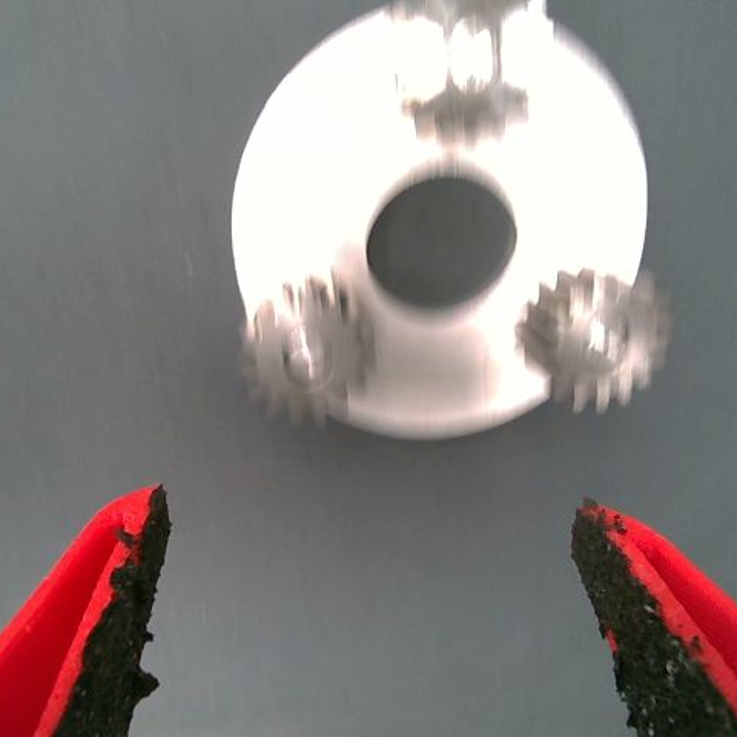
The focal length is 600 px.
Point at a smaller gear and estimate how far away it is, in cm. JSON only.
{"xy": [598, 330], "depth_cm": 18.3}
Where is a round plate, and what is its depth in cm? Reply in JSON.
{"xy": [333, 146], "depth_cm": 18.8}
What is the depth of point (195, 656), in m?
0.275
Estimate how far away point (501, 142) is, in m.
0.189
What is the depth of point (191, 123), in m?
0.188
